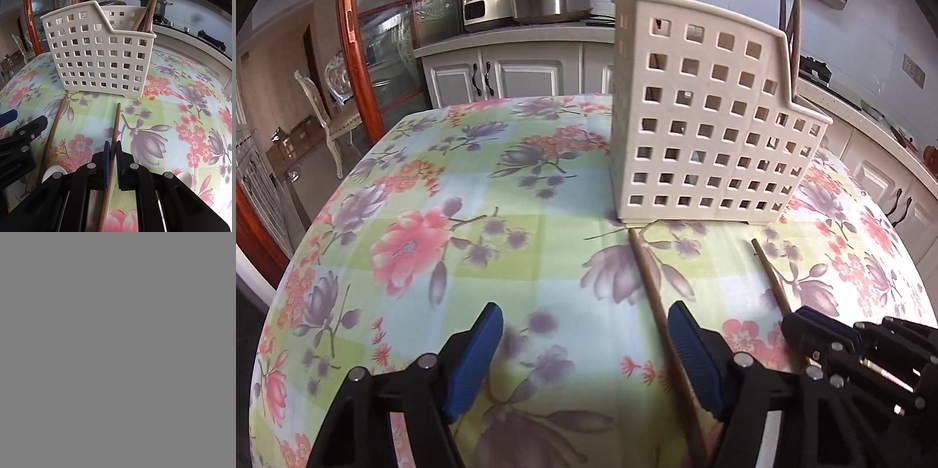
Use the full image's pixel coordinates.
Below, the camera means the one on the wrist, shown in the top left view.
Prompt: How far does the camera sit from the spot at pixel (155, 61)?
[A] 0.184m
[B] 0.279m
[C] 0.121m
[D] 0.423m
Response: [B] 0.279m

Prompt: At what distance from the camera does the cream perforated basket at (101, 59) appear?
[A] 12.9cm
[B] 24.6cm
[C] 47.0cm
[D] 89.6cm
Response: [A] 12.9cm

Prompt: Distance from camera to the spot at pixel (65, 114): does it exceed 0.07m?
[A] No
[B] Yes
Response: [B] Yes

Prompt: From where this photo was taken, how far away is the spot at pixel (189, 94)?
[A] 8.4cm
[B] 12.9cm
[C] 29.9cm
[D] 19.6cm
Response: [D] 19.6cm

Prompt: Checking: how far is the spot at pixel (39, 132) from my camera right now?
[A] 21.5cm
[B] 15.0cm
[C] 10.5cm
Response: [C] 10.5cm

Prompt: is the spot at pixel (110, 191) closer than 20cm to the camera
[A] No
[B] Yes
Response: [B] Yes

